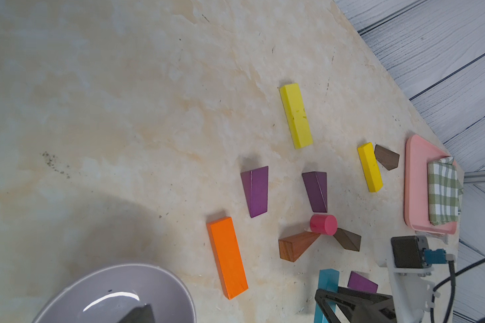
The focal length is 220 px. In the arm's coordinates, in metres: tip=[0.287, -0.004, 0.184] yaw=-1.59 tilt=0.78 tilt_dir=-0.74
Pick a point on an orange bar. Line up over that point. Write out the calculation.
Orange bar: pixel (224, 245)
Where the gripper would land: (159, 249)
Offset right in the picture: about 0.072 m
Offset up in the picture: about 0.000 m
Picture right, in the arm's axes = (cos(yaw), sin(yaw)) = (cos(-1.59), sin(-1.59)) = (-0.019, -1.000)
Picture up, in the arm's axes = (-sin(yaw), cos(yaw)) = (1.000, -0.019)
Move = offset right * picture right + offset up * picture up = 0.072 * (-0.019, -1.000) + 0.000 * (1.000, -0.019) = (-0.001, -0.072) m
Goal = tip + move = (0.287, -0.004) + (-0.001, -0.072) = (0.286, -0.076) m
Distance to move = sqrt((-0.001)^2 + (-0.072)^2) = 0.072 m
Lined up before the move (within 0.02 m)? 0.072 >= 0.02, so no
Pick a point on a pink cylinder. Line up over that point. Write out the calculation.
Pink cylinder: pixel (322, 221)
Where the gripper would land: (159, 249)
Offset right in the picture: about 0.230 m
Offset up in the picture: about 0.022 m
Picture right, in the arm's axes = (cos(yaw), sin(yaw)) = (cos(-1.59), sin(-1.59)) = (-0.019, -1.000)
Picture up, in the arm's axes = (-sin(yaw), cos(yaw)) = (1.000, -0.019)
Move = offset right * picture right + offset up * picture up = 0.230 * (-0.019, -1.000) + 0.022 * (1.000, -0.019) = (0.018, -0.230) m
Goal = tip + move = (0.287, -0.004) + (0.018, -0.230) = (0.305, -0.234) m
Distance to move = sqrt(0.018^2 + (-0.230)^2) = 0.231 m
Lined up before the move (within 0.02 m)? 0.231 >= 0.02, so no
